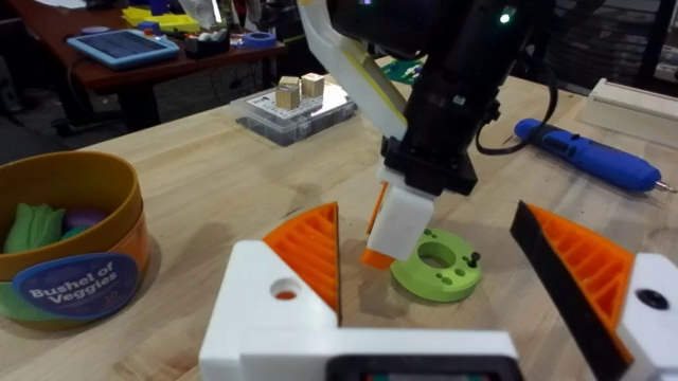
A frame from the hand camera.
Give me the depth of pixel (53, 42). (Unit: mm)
Seen from the camera, pixel (53, 42) lies at a depth of 1070 millimetres.

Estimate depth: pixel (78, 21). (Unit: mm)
As far as I can tell, pixel (78, 21) is 1256 millimetres from the camera.

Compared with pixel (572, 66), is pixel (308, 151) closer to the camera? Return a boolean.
true

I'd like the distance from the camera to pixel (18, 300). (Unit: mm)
Measured from the camera, pixel (18, 300) is 273 millimetres away.

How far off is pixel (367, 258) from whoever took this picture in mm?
Looking through the camera, pixel (367, 258) is about 316 millimetres away.

